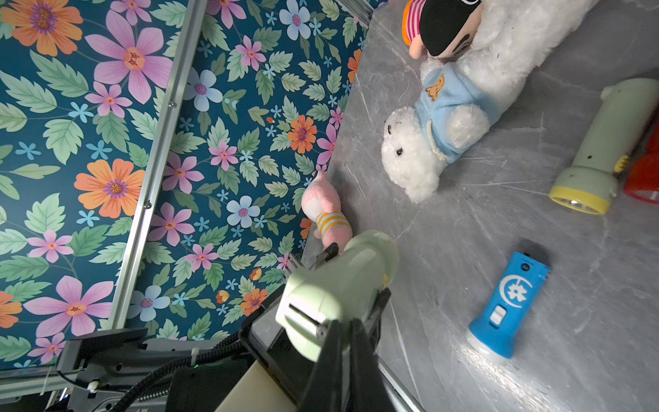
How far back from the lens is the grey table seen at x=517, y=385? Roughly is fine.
26 cm

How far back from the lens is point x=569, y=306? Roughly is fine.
24 cm

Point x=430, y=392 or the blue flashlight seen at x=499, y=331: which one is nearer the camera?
the blue flashlight seen at x=499, y=331

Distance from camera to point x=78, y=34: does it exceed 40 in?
no

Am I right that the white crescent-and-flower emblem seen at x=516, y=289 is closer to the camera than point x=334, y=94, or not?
yes

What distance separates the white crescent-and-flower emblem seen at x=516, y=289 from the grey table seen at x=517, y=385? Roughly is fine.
11 cm

